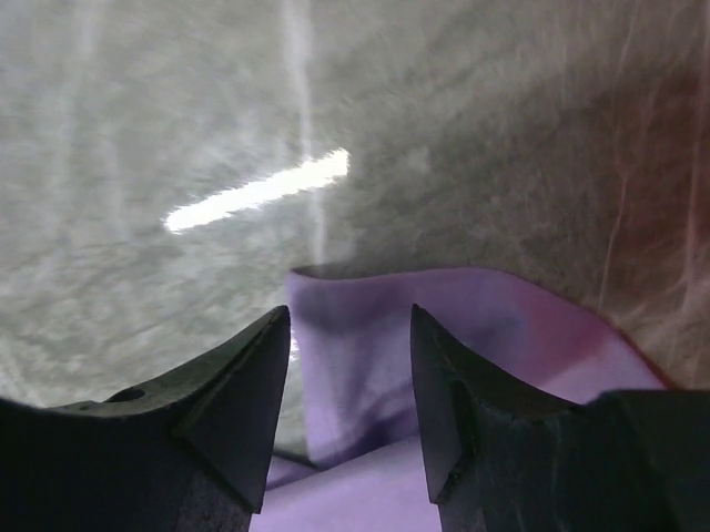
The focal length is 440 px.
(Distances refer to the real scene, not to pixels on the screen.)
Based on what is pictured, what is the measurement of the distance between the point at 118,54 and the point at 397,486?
185 mm

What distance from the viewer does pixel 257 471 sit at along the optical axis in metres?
0.107

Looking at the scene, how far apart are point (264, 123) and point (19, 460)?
121 mm

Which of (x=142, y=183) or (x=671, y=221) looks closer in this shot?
(x=671, y=221)

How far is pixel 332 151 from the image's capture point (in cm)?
14.1

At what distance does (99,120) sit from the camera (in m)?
0.153

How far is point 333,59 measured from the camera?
0.132m

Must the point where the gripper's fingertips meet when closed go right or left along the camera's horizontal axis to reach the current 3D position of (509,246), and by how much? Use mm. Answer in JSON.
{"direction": "right", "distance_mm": 53}

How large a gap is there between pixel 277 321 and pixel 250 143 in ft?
0.200

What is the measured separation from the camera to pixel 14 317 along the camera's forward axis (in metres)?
0.192

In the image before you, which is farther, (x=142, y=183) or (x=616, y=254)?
(x=142, y=183)

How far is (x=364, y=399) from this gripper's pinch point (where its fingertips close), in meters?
0.041

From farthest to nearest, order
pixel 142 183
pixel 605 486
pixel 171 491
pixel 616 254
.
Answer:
pixel 142 183, pixel 616 254, pixel 171 491, pixel 605 486

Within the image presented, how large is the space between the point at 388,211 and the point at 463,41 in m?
0.054

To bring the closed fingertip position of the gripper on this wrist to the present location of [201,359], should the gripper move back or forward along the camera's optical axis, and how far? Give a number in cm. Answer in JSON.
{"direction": "back", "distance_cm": 5.1}

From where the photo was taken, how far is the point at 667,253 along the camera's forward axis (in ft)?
0.435

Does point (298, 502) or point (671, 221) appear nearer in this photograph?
point (671, 221)

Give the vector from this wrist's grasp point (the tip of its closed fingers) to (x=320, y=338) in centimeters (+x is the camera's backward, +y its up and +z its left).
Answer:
(-1.6, -1.0, 1.1)

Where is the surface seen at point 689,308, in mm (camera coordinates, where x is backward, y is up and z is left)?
(-137, -14, -103)

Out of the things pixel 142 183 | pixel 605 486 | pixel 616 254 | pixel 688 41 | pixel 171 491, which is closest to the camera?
pixel 605 486

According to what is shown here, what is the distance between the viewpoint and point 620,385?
0.487 feet

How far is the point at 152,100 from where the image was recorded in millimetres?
147

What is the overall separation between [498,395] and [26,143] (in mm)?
186

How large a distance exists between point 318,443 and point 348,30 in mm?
155

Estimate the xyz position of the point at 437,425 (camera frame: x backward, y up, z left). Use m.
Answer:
(-0.092, -0.034, -0.016)

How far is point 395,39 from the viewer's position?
127 mm

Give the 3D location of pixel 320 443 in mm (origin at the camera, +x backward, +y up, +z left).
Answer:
(-182, -76, 18)
